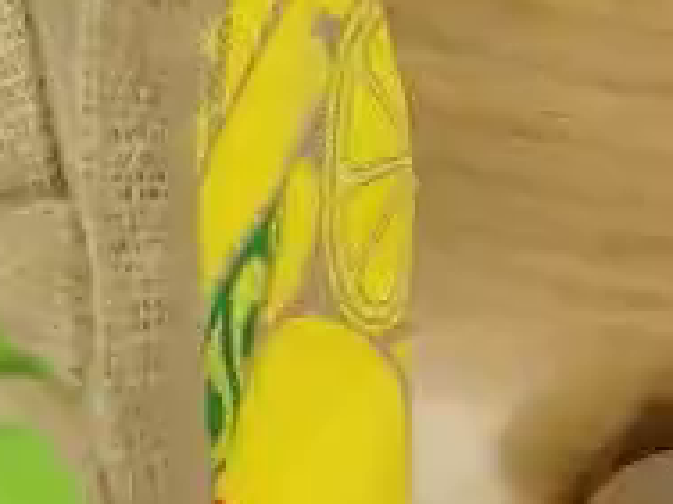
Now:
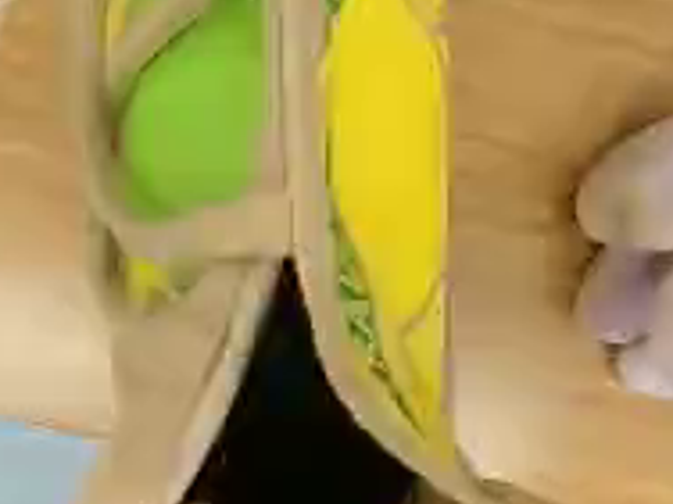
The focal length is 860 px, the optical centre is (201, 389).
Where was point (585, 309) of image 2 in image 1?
out of view
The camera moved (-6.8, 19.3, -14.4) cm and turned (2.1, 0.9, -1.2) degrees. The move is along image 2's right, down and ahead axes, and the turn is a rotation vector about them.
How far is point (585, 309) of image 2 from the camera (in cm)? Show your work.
Match in image 1: out of view, so can't triangulate
Depth ≈ 54.5 cm
